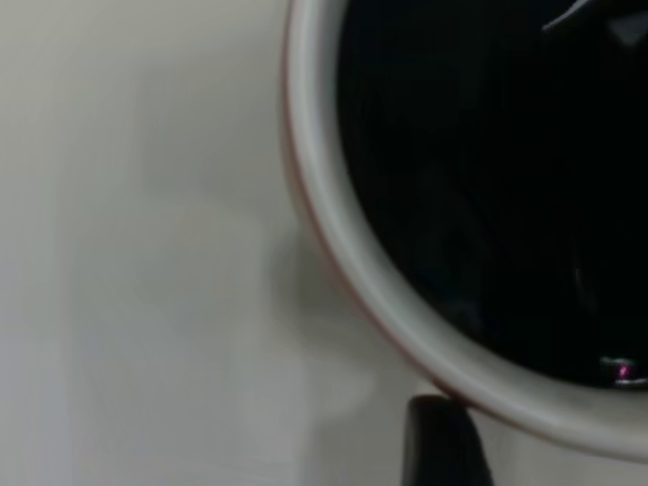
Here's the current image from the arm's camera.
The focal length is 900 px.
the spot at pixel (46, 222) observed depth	20.0 centimeters.
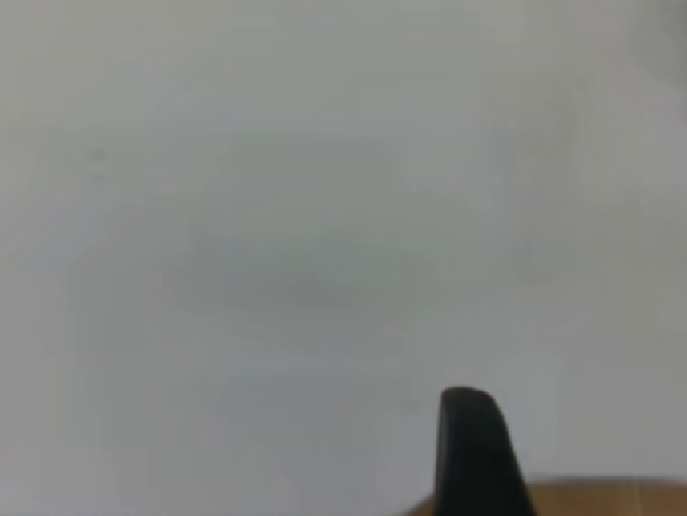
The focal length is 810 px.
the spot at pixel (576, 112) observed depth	56.9 centimeters.
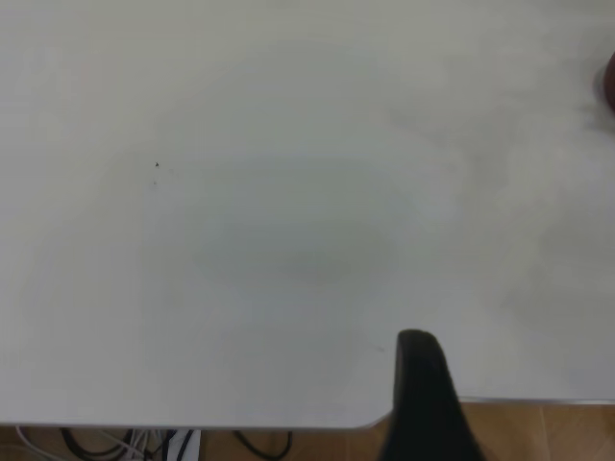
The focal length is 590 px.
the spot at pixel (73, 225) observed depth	52.7 centimeters.
